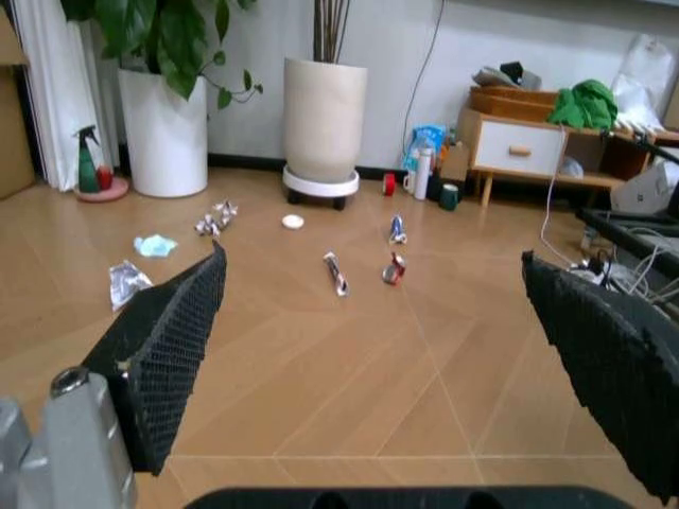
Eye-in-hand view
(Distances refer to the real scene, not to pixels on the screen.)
Next, the distance between the spot at pixel (446, 419) and the spot at pixel (272, 126). 5.5 ft
The spot at pixel (419, 128) is how far from the camera? 6.7 ft
Check which of the spot at pixel (175, 323) and the spot at pixel (272, 126) is farther from the camera. the spot at pixel (272, 126)
Of the two, the spot at pixel (571, 186) and the spot at pixel (367, 334), which one is farther back? the spot at pixel (571, 186)
What's the distance to the spot at pixel (558, 34) from the camera position? 6.6 ft
Give the depth of the spot at pixel (446, 419) relative to the camera. 2.5 ft
How much is the distance from the spot at pixel (367, 334) to the spot at pixel (175, 323)? 3.0 ft
